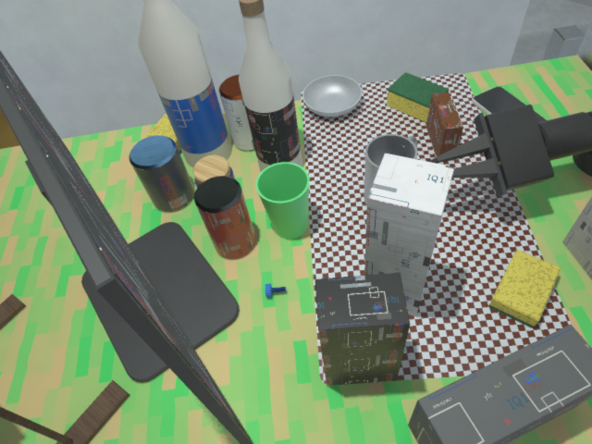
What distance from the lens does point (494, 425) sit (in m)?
0.43

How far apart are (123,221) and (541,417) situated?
2.120 ft

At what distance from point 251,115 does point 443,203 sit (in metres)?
0.35

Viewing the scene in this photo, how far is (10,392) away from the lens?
607 millimetres

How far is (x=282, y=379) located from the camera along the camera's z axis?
1.908 ft

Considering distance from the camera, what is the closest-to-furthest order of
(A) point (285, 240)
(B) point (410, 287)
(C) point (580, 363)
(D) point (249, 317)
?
(C) point (580, 363) < (B) point (410, 287) < (D) point (249, 317) < (A) point (285, 240)

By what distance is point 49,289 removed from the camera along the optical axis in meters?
0.70

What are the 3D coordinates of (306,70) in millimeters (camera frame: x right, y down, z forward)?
(26, -375, 1134)

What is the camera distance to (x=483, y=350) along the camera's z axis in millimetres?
578

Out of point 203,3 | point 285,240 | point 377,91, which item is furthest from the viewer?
point 203,3

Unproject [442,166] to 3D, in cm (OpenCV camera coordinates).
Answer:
(15.1, -5.7, 47.1)

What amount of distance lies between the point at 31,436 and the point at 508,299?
625 millimetres

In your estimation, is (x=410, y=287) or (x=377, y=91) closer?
(x=410, y=287)

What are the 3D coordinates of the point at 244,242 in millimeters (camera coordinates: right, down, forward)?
(-76, 31, 675)

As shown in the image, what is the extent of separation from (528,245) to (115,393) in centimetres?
60.0

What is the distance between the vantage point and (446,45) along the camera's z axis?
3.700 ft

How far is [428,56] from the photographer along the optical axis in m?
1.15

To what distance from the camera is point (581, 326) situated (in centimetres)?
58.4

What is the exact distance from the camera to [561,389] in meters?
0.45

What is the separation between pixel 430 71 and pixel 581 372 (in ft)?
2.98

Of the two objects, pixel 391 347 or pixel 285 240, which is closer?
pixel 391 347

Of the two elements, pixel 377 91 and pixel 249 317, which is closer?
pixel 249 317

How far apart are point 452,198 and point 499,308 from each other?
19.8cm
